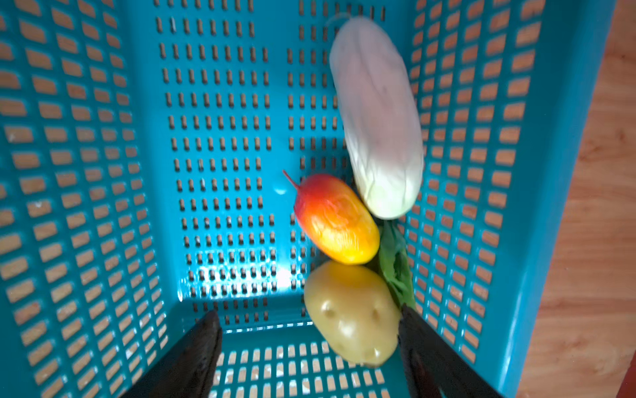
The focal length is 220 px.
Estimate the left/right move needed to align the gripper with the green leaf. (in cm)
6.7 centimeters to the right to line up with the green leaf.

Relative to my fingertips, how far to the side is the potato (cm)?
Close to 3.5 centimeters to the right.

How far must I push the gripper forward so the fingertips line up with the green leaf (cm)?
About 7.5 centimeters along the axis.

